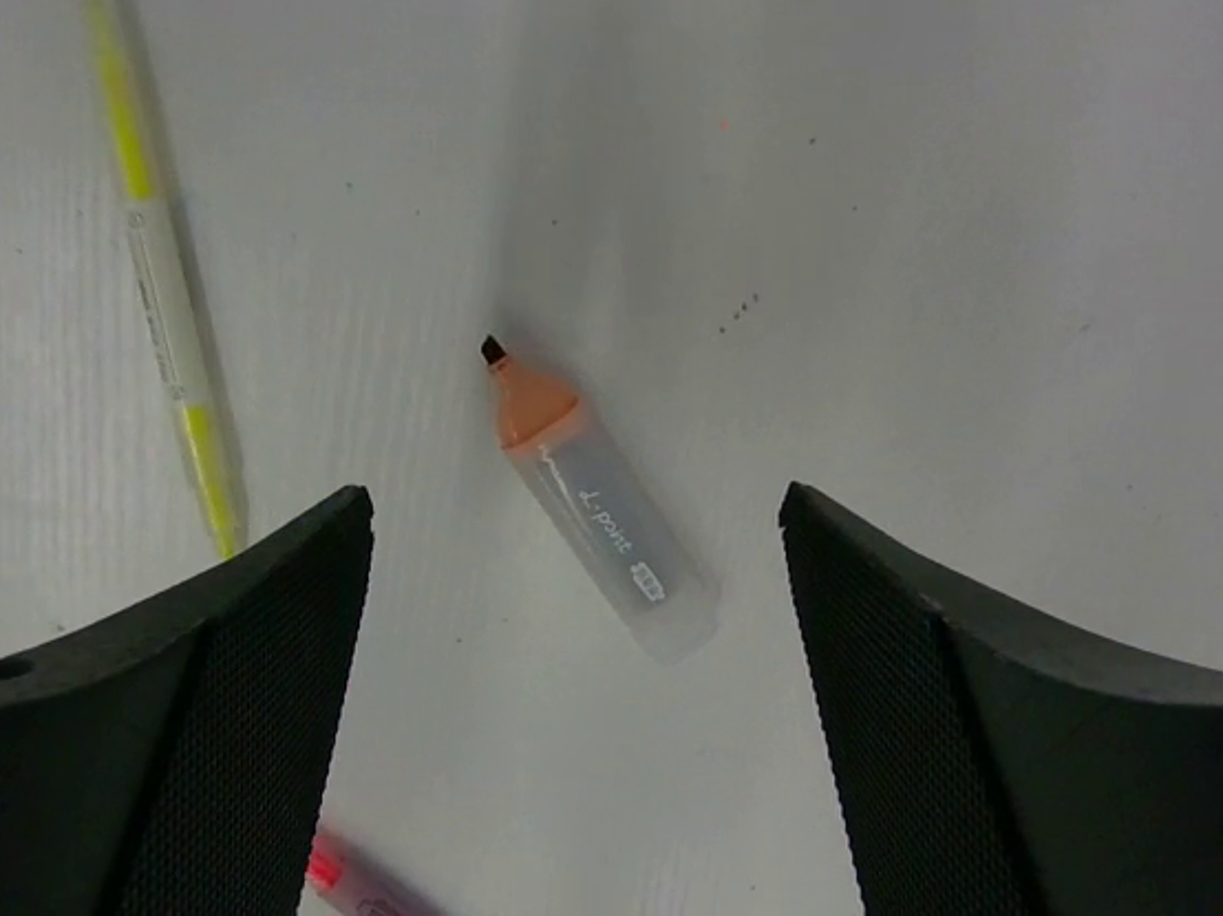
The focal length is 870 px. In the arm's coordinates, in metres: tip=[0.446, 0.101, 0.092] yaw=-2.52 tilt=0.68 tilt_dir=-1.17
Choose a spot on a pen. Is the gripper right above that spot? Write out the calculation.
Pen: pixel (162, 285)
Where the gripper would land: (522, 414)
Offset right in the image ~ -0.084 m
Offset up in the image ~ 0.034 m
Image right, in the arm's axes = (cos(yaw), sin(yaw)) = (cos(-2.52), sin(-2.52)) = (-0.813, -0.582)
Image up, in the arm's axes = (-sin(yaw), cos(yaw)) = (0.582, -0.813)
Move = offset right * image right + offset up * image up = -0.084 * (-0.813, -0.582) + 0.034 * (0.582, -0.813) = (0.088, 0.021) m
Goal = tip + move = (0.446, 0.101) + (0.088, 0.021) = (0.534, 0.122) m
Distance to move = sqrt(0.088**2 + 0.021**2) = 0.090 m
Lined up (within 0.02 m)? 0.090 >= 0.02, so no
